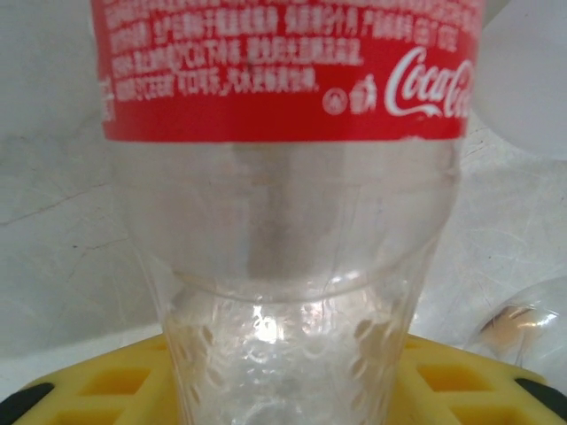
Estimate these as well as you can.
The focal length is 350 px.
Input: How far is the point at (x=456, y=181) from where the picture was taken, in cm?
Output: About 11.7 cm.
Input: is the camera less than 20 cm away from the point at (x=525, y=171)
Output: Yep.
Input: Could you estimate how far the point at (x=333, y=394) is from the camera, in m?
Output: About 0.062 m.
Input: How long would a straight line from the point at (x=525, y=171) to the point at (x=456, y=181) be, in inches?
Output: About 1.2 in.
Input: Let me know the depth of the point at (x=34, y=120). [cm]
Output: About 8.3 cm.
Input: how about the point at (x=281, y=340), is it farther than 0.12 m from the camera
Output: Nope.
